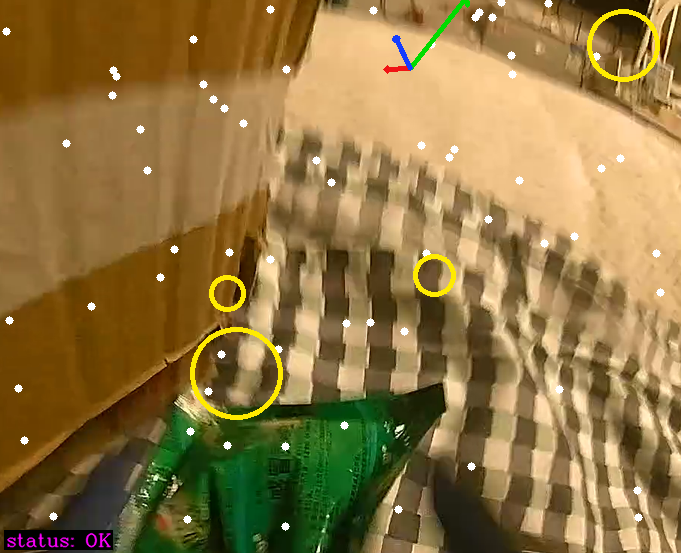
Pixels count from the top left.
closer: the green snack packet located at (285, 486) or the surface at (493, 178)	the green snack packet located at (285, 486)
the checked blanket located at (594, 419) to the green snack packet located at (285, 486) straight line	144 mm
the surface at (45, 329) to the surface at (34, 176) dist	28 mm
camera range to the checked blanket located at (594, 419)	171 mm
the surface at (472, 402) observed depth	151 mm
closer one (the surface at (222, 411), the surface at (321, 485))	the surface at (321, 485)
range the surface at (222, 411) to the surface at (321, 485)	54 mm
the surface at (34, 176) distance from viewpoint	49 mm
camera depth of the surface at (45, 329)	64 mm
